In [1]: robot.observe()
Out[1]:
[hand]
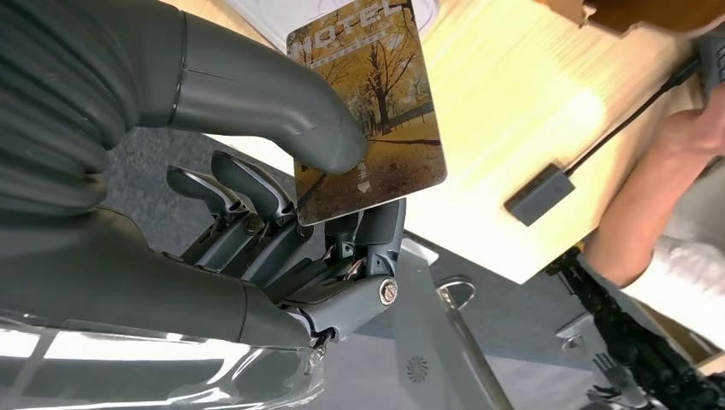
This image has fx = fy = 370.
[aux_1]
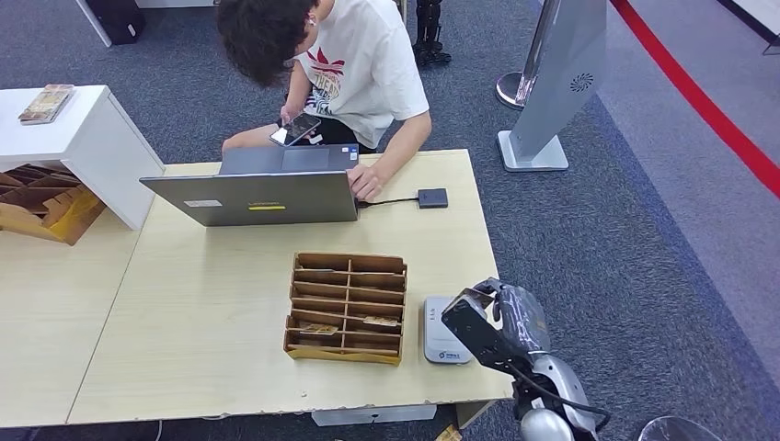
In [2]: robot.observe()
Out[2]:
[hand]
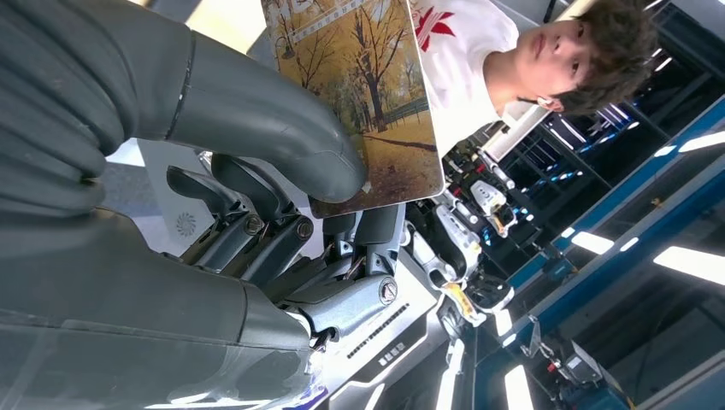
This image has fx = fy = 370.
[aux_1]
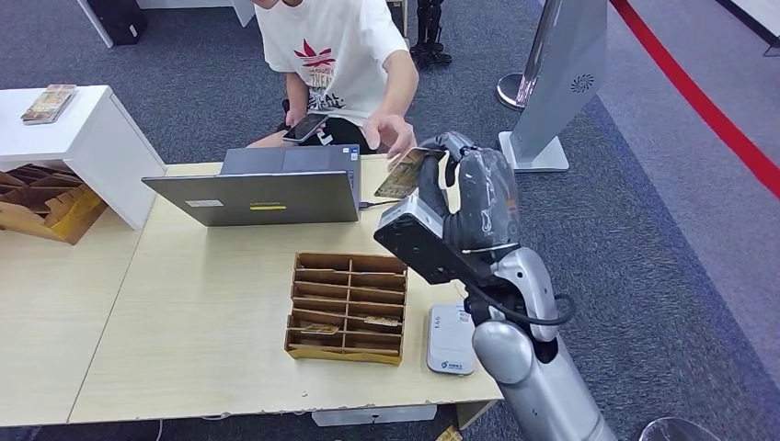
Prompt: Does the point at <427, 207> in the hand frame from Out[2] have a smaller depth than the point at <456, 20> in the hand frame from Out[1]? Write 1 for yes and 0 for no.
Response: 0

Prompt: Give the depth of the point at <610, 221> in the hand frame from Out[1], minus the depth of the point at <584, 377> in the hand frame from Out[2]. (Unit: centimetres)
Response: -127.4cm

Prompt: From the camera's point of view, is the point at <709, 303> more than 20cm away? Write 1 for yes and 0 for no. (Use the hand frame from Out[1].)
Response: 1

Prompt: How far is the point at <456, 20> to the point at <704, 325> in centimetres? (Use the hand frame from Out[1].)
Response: about 57.5cm

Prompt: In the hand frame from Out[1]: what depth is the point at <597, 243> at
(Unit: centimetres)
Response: about 53.7cm

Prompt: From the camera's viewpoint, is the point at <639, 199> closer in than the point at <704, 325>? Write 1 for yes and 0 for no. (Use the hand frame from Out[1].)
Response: 1

